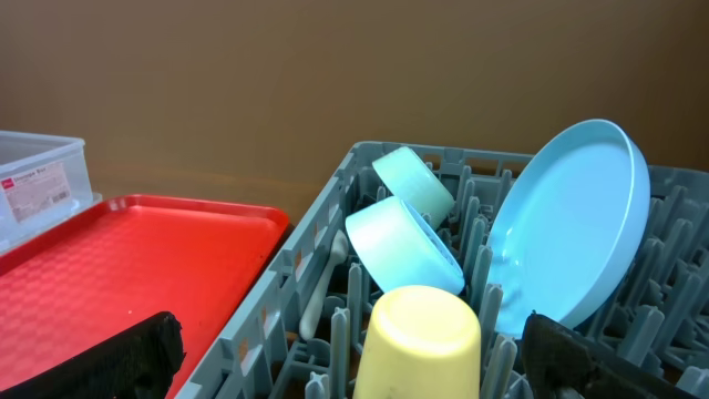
> Has the surface at (249,233) got more than 0.4m of space between it and the camera? True or false?
True
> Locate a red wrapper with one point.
I can't answer that: there isn't a red wrapper in the photo.
> Is the surface at (359,149) less than 1.1m from the camera? True or false?
True
